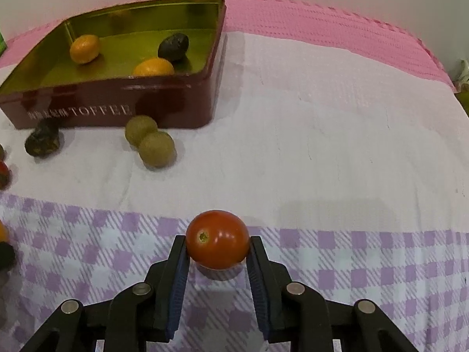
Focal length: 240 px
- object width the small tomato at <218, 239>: 2.9 centimeters
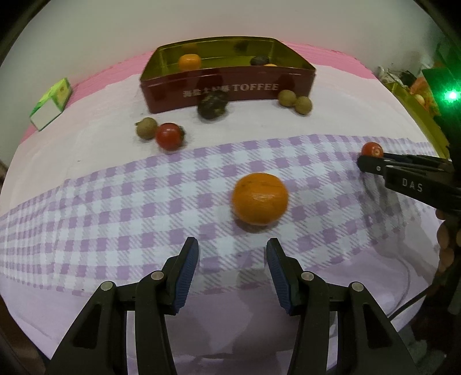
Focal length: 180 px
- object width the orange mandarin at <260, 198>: 4.0 centimeters
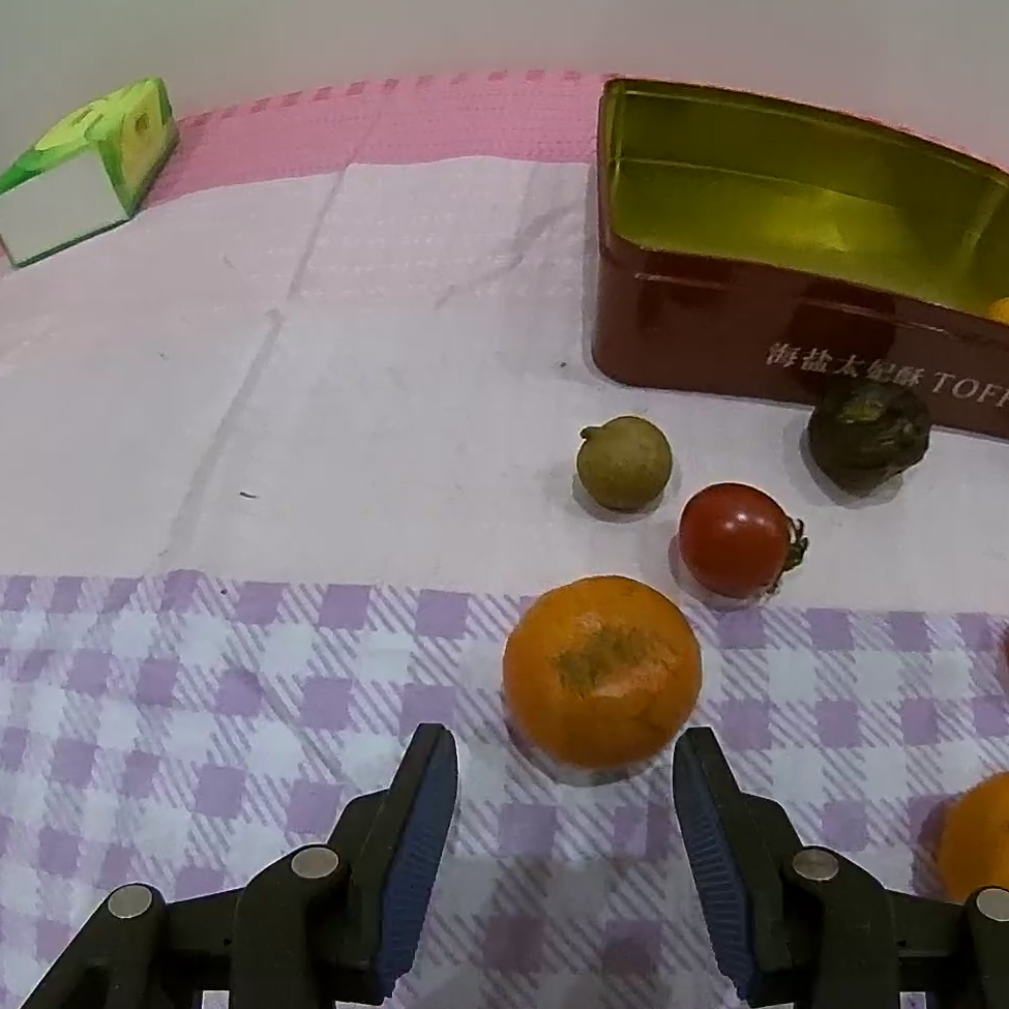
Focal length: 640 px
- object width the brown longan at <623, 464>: 2.6 centimeters
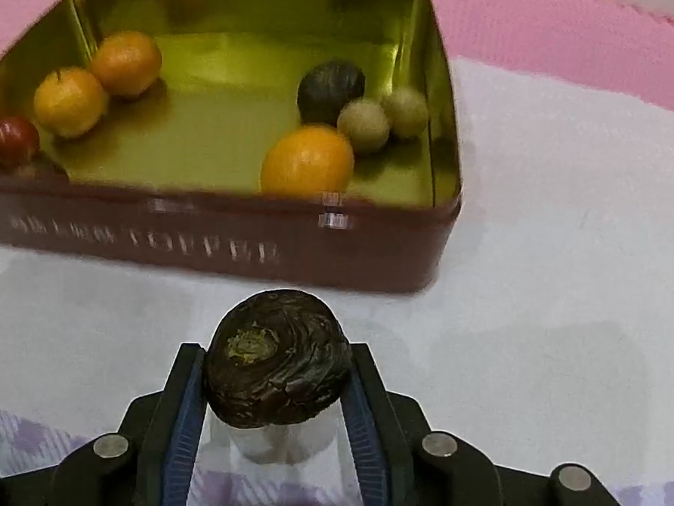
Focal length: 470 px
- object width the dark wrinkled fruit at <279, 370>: 3.6 centimeters
